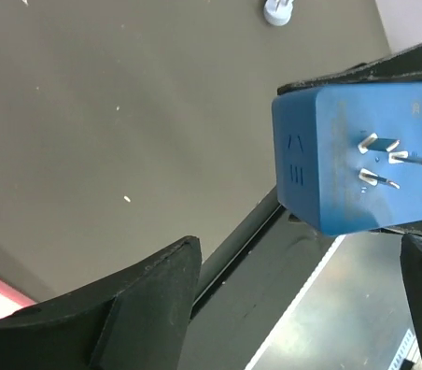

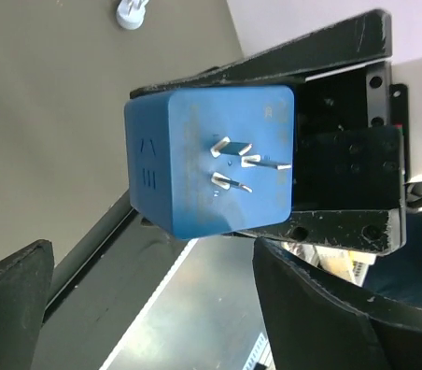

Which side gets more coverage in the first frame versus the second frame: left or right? left
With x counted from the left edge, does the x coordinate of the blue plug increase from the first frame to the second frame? no
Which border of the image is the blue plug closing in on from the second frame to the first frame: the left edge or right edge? right edge
